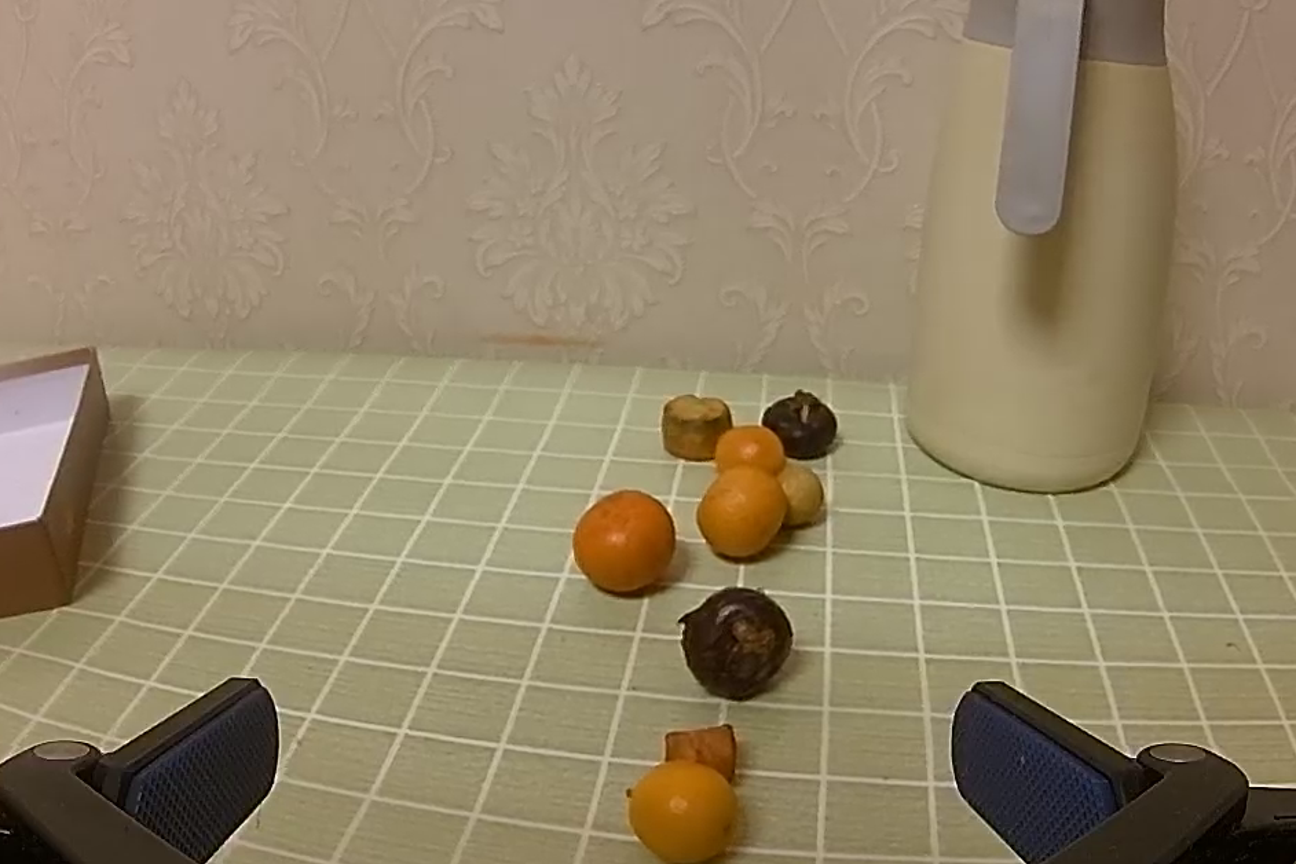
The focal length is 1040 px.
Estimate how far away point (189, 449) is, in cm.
54.9
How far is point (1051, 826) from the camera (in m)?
0.10
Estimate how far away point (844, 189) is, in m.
0.57
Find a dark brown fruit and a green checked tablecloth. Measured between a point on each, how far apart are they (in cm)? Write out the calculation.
Dark brown fruit: pixel (738, 641), depth ≈ 35.7 cm
Green checked tablecloth: pixel (373, 538), depth ≈ 47.0 cm
Offset in the image plane ≈ 15.6 cm
Depth offset = 47.0 - 35.7 = 11.3 cm
Straight-line distance = √(offset in the image plane² + depth offset²) = √(15.6² + 11.3²) = 19.3 cm
